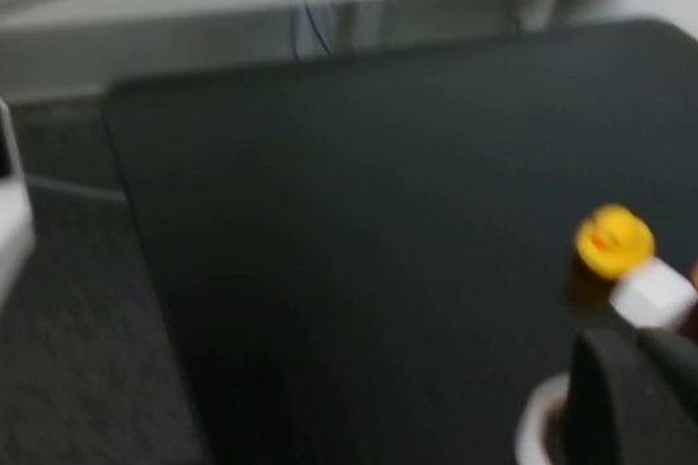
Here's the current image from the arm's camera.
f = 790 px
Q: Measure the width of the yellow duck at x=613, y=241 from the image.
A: About 4.2 cm across.
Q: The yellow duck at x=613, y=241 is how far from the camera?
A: Its depth is about 47.7 cm.
